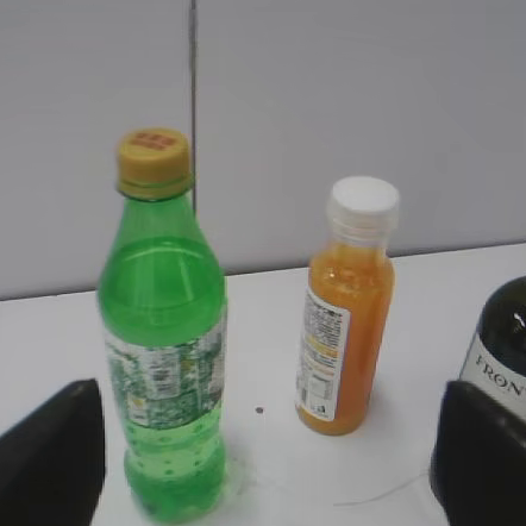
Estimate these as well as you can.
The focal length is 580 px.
Judging by the camera view, is the orange juice bottle at column 350, row 285 within 100 mm of the gripper's fingertips, straight-line? Answer: no
For the orange juice bottle at column 350, row 285 to end up at the green soda bottle at column 163, row 302, does it shift right or left? Answer: left
do the fingertips overshoot the green soda bottle at column 163, row 302 when the gripper goes 51 mm forward? Answer: no
